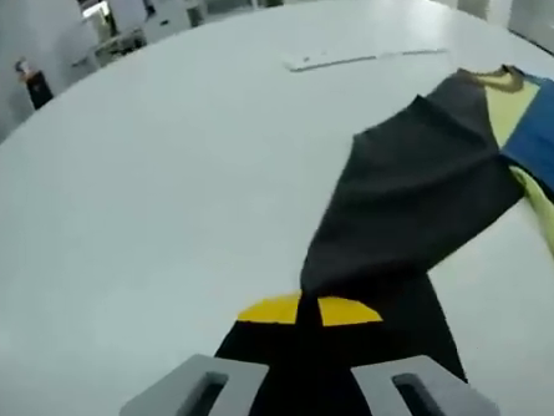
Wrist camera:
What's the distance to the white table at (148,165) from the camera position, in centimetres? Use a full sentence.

The depth of the white table at (148,165) is 25.7 centimetres.

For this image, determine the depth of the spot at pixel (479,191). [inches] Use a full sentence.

The spot at pixel (479,191) sits 6.1 inches from the camera.

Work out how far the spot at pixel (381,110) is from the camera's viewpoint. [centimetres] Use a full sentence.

From the lens, the spot at pixel (381,110) is about 23.6 centimetres away.

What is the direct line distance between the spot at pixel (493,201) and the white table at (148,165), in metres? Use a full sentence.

Between the spot at pixel (493,201) and the white table at (148,165), the distance is 0.320 metres.

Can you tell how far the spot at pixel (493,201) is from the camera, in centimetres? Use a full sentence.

The distance between the lens and the spot at pixel (493,201) is 14.8 centimetres.

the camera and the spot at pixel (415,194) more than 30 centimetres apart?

no

